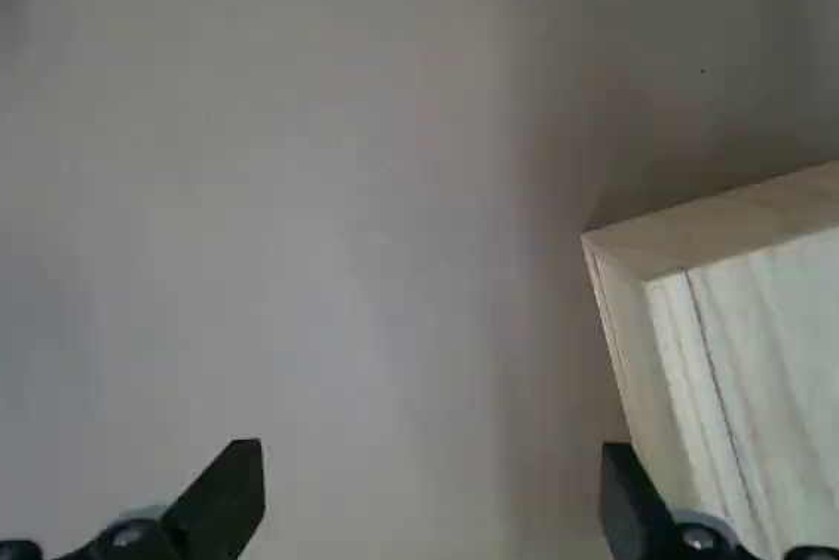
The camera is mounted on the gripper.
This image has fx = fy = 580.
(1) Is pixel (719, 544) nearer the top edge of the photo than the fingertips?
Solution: No.
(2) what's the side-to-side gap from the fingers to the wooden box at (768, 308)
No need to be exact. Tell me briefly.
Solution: 20cm right, roughly.
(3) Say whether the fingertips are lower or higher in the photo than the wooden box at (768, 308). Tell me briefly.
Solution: The fingertips are lower in the photo.
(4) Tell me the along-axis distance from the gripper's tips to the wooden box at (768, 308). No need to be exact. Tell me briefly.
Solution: It's 22cm.
